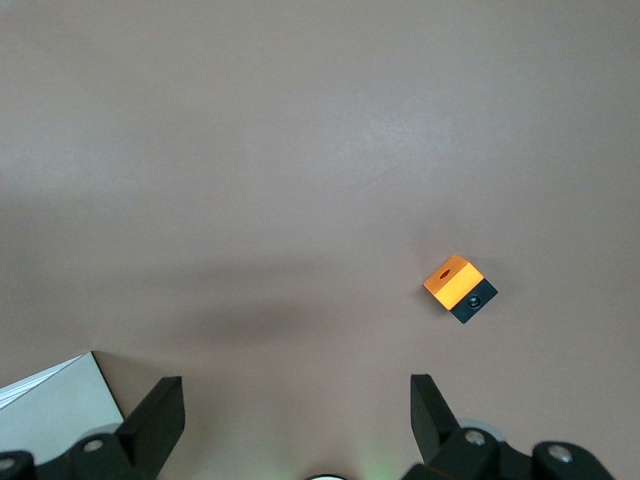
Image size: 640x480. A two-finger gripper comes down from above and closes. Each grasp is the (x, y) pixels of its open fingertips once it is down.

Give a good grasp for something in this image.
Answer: [[437, 304], [476, 267]]

